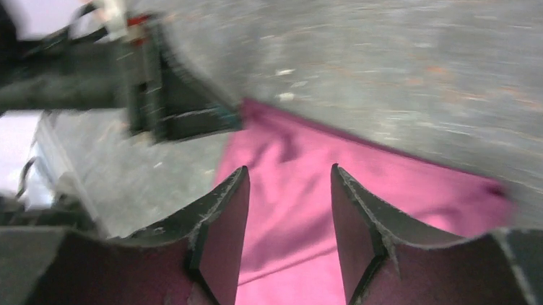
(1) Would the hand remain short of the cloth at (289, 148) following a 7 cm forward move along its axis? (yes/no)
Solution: yes
